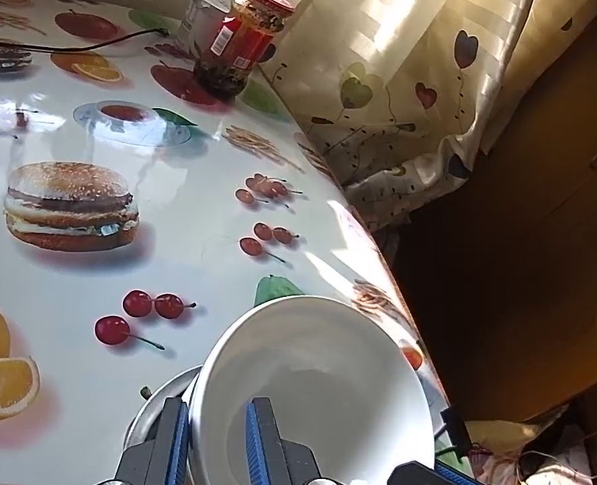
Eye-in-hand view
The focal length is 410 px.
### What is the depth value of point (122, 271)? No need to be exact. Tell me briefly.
Depth: 9 inches.

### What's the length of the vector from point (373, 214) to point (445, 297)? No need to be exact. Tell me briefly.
~19 inches

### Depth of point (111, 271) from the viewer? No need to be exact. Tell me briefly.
About 9 inches from the camera.

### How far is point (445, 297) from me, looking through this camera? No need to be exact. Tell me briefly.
The camera is 41 inches from point (445, 297).

